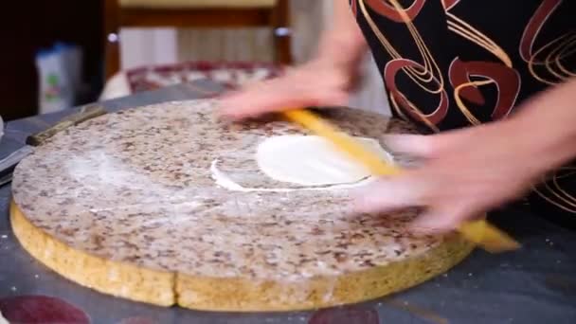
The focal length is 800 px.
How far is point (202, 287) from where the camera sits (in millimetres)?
597

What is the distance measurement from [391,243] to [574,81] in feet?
0.64

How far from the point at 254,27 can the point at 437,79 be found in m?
1.50

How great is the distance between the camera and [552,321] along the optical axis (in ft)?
2.00

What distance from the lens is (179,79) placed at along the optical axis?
1.86 metres

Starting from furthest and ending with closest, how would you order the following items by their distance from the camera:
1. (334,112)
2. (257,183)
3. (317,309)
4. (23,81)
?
(23,81) > (334,112) > (257,183) > (317,309)

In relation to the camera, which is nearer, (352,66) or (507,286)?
(507,286)

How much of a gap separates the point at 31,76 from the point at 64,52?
0.49ft

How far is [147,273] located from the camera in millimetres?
600

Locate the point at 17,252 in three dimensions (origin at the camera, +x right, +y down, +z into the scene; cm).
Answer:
(-23, 8, 69)

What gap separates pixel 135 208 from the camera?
2.24 feet

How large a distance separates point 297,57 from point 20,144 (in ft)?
5.65

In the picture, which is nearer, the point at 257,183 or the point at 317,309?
the point at 317,309

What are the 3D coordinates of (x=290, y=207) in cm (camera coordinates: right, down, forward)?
(0, 4, 69)

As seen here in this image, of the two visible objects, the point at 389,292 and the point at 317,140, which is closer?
the point at 389,292

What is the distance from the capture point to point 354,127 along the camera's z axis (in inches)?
35.1

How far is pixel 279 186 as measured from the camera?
0.73 m

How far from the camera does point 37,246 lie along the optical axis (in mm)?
668

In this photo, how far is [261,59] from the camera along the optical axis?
96.7 inches

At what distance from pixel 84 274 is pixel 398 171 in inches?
11.7

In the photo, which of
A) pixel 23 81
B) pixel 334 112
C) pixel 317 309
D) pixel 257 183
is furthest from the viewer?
pixel 23 81

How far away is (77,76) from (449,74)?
1897 mm

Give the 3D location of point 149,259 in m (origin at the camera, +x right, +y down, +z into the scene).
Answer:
(-0.11, 0.07, 0.61)
